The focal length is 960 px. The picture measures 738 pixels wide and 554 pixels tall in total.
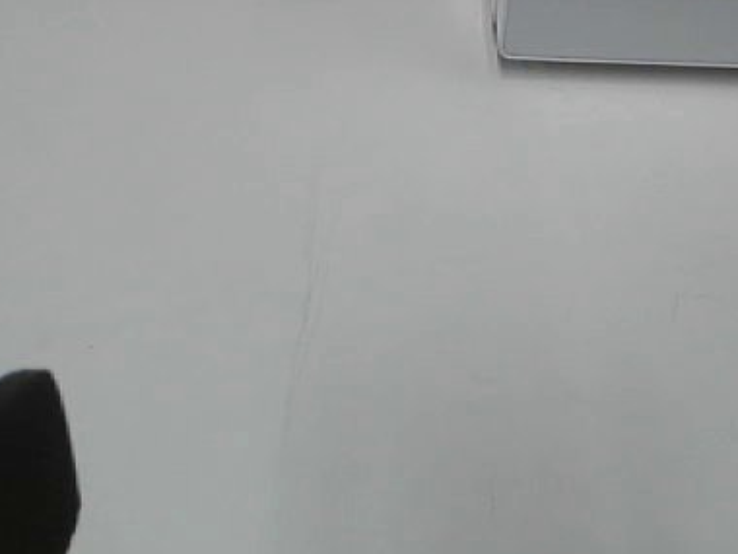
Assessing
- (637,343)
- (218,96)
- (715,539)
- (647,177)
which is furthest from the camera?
(218,96)

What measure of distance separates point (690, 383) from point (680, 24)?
202 millimetres

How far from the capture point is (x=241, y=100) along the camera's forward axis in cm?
53.2

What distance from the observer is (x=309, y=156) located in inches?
19.78

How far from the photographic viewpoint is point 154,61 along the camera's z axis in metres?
0.554

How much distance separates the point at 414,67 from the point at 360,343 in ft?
0.623

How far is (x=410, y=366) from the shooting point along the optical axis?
423 mm

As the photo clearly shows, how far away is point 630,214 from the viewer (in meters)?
0.471

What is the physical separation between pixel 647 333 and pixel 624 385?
3.0 centimetres

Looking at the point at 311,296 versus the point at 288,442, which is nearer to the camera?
the point at 288,442

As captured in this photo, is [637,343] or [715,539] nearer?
[715,539]

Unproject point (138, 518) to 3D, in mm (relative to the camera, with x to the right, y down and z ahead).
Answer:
(-86, 91, 388)

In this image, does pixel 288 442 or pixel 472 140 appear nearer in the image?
pixel 288 442

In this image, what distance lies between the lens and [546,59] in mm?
522

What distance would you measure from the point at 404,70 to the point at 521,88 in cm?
6.8

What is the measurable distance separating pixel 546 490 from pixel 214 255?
0.190 metres

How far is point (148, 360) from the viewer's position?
430mm

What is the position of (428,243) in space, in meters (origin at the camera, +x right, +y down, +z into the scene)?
(0.029, -0.016, 0.464)

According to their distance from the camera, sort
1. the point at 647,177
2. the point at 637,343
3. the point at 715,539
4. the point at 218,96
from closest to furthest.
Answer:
the point at 715,539
the point at 637,343
the point at 647,177
the point at 218,96

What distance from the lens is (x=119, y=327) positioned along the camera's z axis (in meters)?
0.442

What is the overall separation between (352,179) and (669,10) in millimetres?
191

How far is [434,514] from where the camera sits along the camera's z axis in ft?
1.254

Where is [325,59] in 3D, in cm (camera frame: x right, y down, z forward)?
(-2.6, -12.6, 55.0)
